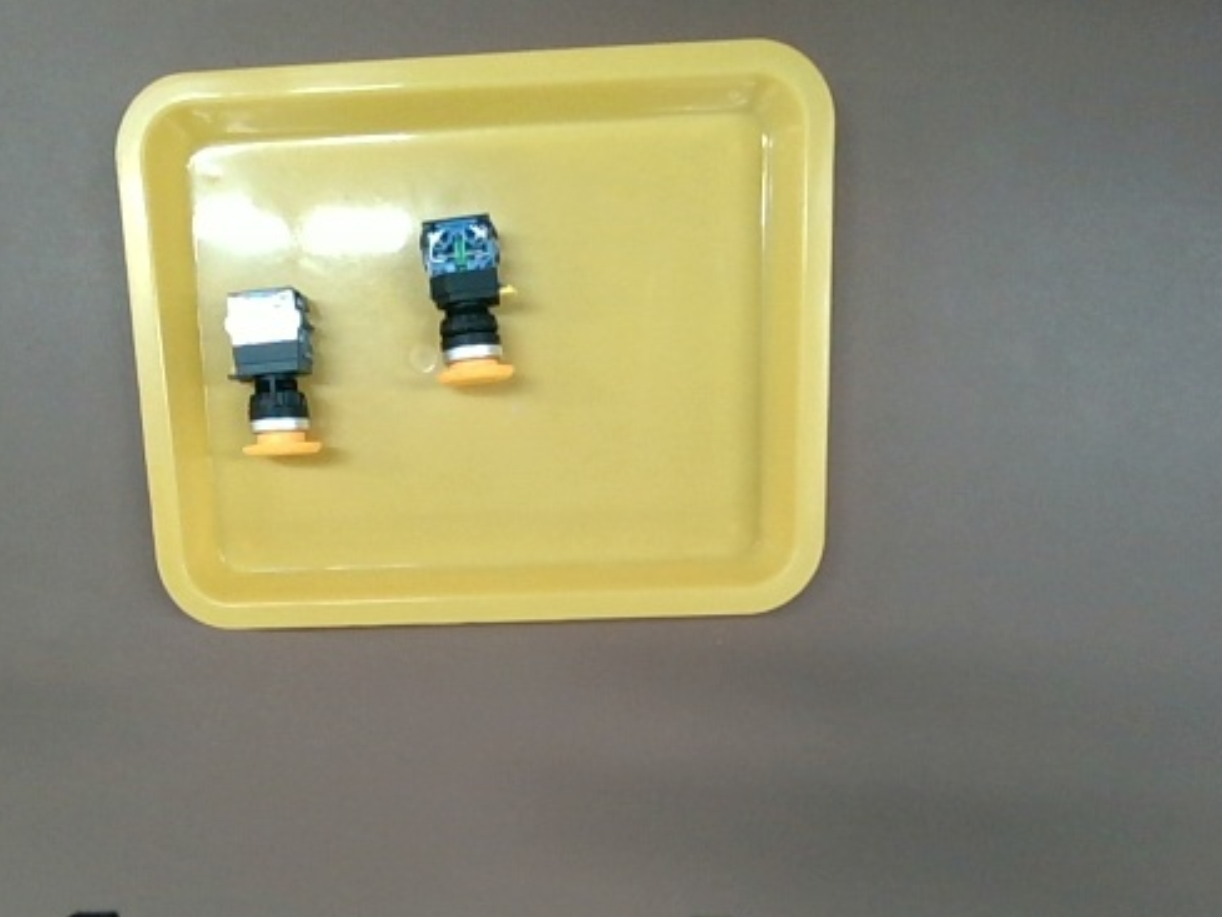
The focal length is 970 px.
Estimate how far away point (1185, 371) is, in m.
0.48
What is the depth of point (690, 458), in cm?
49.9
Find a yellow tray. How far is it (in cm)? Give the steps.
Position in the image: (161, 361)
Opposite edges: (135, 349), (831, 324)
Apparent span = sqrt((831 - 135)^2 + (349 - 324)^2) = 696 px
Actual span: about 33.8 cm
Distance = focal length * actual span / apparent span = 970 * 33.8 / 696 = 47.1 cm
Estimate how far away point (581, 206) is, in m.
0.48
